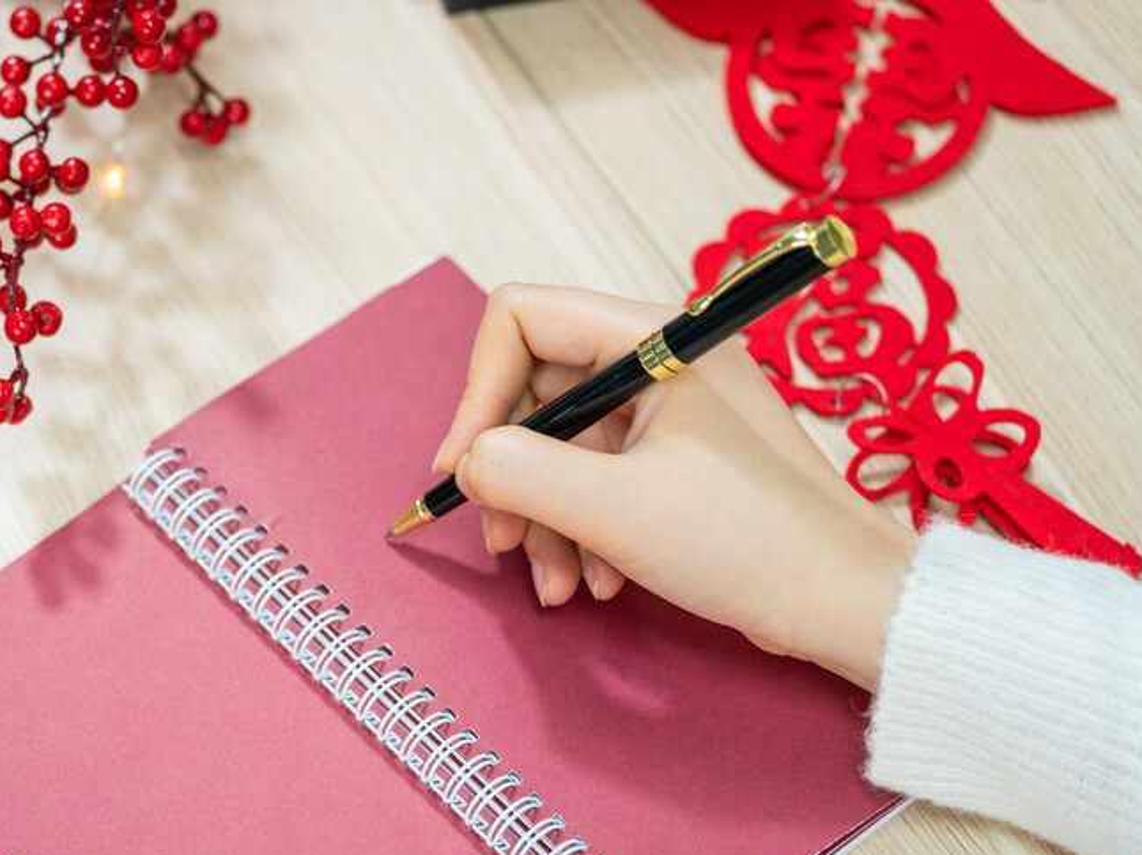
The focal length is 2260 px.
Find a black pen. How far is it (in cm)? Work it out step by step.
Position in the image: (673, 346)
Endpoints: (386, 533), (850, 229)
Size in the image = √((850 − 386)² + (533 − 229)²) = 555 px
Actual size ≈ 13.2 cm
Distance = focal length × actual size ÷ size in the image = 2260 × 13.2 ÷ 555 = 53.8 cm
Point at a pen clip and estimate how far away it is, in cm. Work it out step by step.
Position in the image: (790, 239)
Endpoints: (689, 303), (845, 227)
Size in the image = √((845 − 689)² + (303 − 227)²) = 174 px
Actual size ≈ 3.8 cm
Distance = focal length × actual size ÷ size in the image = 2260 × 3.8 ÷ 174 = 49.4 cm
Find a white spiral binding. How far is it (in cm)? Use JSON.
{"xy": [401, 714], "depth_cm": 57.8}
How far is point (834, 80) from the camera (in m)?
0.67
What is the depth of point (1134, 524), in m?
0.62
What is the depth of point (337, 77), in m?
0.68
